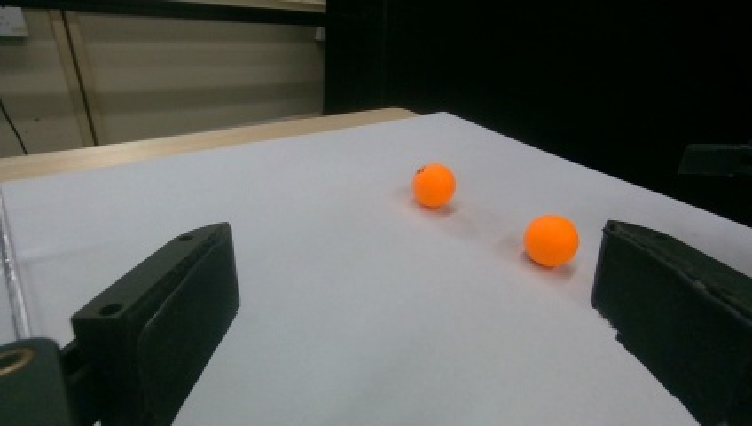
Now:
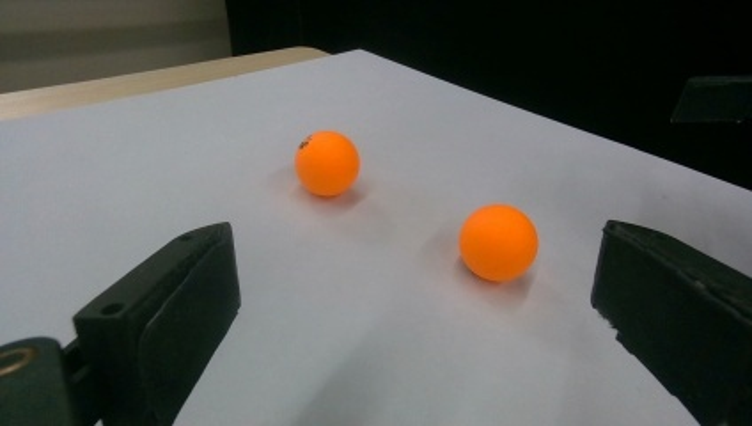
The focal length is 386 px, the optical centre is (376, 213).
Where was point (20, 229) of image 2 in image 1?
[254, 207]
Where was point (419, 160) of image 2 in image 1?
[493, 192]
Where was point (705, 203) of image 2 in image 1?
[732, 242]
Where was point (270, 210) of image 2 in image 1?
[394, 212]
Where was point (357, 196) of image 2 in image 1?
[450, 210]
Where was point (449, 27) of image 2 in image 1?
[516, 96]
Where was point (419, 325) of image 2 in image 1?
[495, 284]
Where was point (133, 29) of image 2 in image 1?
[246, 89]
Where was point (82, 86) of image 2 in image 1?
[252, 129]
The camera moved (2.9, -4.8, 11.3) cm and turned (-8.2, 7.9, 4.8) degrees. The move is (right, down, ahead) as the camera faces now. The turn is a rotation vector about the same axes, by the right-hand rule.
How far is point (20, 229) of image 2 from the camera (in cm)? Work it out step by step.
Same point in image 1: (254, 207)
Lens distortion: small
Corrected for the turn = (254, 207) rotated by (8.2, -7.9, -4.8) degrees = (188, 163)
Parallax in x = 188 - 20 = 168 px
Pixels from centre = 188 - 376 = -188 px
Depth = (focal length × move right - pixels from centre × move ahead) / parallax = (386 × 2.9 - (-188) × 11.3) / 168 = (1119.4 - (-2124.4)) / 168 = 3243.8 / 168 = 19.3 cm
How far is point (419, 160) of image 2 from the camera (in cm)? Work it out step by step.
Same point in image 1: (493, 192)
Lens distortion: small
Corrected for the turn = (493, 192) rotated by (8.2, -7.9, -4.8) degrees = (434, 130)
Parallax in y = 130 - 160 = -30 px
Pixels from centre = 130 - 213 = -83 px
Depth = (focal length × move down - pixels from centre × move ahead) / parallax = (386 × (-4.8) - (-83) × 11.3) / (-30) = (-1852.8 - (-937.9)) / (-30) = -914.9 / (-30) = 30.5 cm
